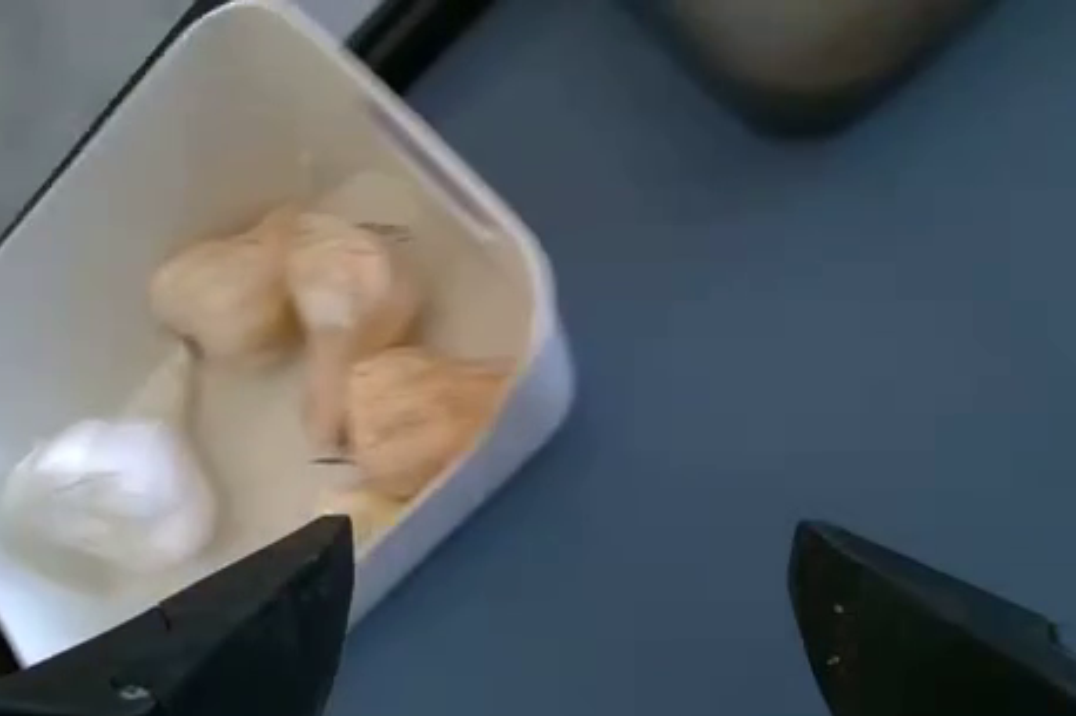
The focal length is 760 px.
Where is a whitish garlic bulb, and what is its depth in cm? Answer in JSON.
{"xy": [424, 397], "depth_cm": 21.5}
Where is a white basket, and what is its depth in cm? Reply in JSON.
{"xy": [257, 116], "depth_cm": 23.4}
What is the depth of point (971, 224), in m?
0.211
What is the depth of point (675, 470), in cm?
23.0
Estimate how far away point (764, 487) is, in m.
0.221
